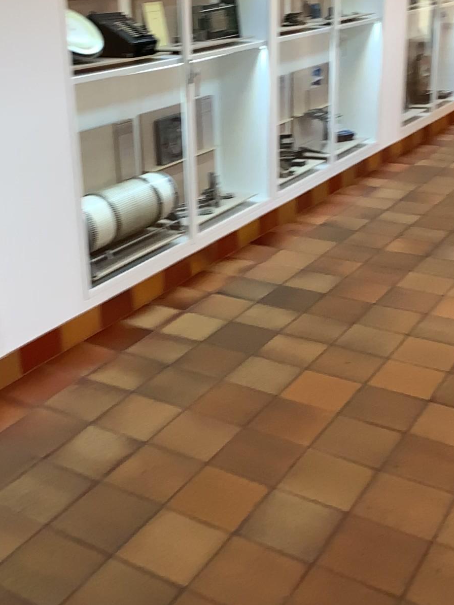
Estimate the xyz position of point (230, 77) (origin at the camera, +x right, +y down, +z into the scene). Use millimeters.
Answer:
(17, -1361, 4795)

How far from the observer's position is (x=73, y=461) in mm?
2785

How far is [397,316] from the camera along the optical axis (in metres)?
3.75

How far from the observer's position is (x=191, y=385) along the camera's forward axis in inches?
128

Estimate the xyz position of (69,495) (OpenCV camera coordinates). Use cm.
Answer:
(-49, 60, 261)

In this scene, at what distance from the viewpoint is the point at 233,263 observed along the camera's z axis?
4436mm

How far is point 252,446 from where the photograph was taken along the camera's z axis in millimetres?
2843

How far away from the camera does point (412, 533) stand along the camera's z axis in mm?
2409

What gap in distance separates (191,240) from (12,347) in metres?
1.38

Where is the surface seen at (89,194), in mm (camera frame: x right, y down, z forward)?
(-655, -508, 3806)

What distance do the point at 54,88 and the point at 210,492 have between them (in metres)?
1.71

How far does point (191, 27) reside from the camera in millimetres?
4350

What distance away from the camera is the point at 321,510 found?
2515mm

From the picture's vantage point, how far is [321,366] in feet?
11.0

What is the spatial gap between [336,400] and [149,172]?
6.03ft
